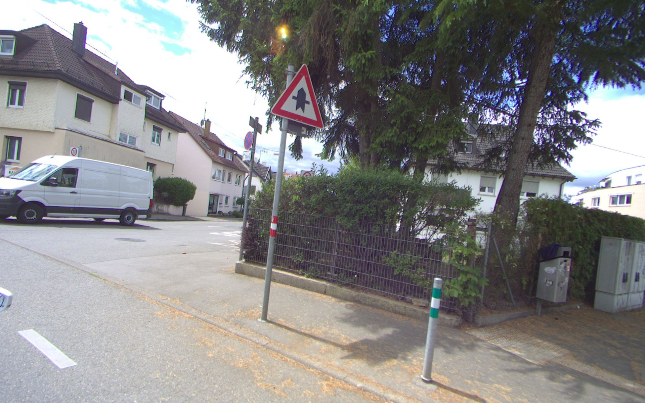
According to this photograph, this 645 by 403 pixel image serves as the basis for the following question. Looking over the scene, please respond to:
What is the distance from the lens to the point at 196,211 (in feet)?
115

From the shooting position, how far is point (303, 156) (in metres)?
9.66

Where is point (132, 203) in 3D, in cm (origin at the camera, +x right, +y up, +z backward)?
(-850, 32, -1473)

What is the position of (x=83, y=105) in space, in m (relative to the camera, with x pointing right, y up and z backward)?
(-14.26, 6.02, -19.68)

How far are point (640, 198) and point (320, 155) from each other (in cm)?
4345

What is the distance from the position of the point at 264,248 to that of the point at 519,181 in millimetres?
4891

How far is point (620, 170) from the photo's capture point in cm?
4364

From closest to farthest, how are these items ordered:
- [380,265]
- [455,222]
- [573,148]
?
1. [455,222]
2. [380,265]
3. [573,148]

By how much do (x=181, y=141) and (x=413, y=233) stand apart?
35.4 m

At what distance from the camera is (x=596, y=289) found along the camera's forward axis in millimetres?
6970

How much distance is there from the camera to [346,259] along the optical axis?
5.60m

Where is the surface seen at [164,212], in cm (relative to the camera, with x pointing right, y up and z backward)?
(-1232, -10, -2562)

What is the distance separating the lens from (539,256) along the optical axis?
18.0ft

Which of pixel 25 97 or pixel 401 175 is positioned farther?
pixel 25 97

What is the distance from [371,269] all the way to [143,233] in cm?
1009

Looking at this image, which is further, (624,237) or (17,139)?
(17,139)

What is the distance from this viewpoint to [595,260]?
259 inches

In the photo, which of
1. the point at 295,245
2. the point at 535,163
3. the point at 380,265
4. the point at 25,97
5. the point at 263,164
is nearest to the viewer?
the point at 380,265

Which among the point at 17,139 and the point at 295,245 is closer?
the point at 295,245

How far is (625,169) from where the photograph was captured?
4267cm

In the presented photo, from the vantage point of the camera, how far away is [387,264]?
5.20 m

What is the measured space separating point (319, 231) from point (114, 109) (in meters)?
21.7

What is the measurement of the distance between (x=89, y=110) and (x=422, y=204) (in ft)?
74.2
